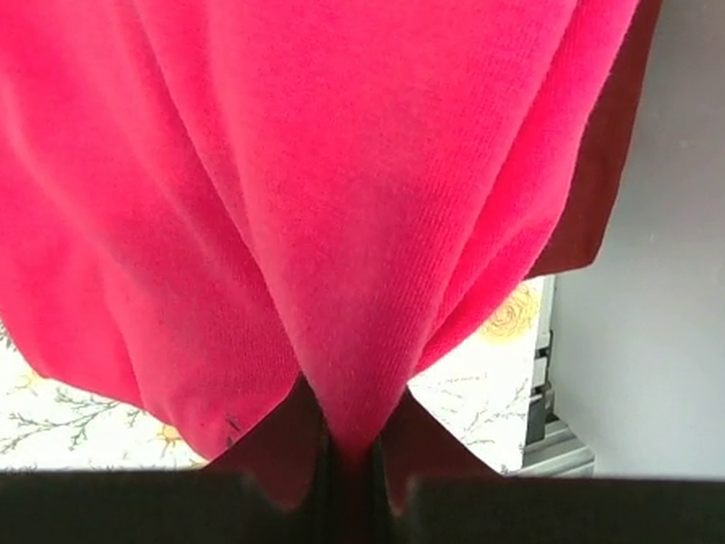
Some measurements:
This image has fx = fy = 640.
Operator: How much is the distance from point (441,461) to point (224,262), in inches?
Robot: I get 3 in.
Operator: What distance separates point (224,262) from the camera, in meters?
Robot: 0.15 m.
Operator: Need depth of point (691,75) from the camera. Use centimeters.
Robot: About 27 cm.
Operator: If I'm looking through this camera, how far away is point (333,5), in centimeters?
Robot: That's 11 cm.
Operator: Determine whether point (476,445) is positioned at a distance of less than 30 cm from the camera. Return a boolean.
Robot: False
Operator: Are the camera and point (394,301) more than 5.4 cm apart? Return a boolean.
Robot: True
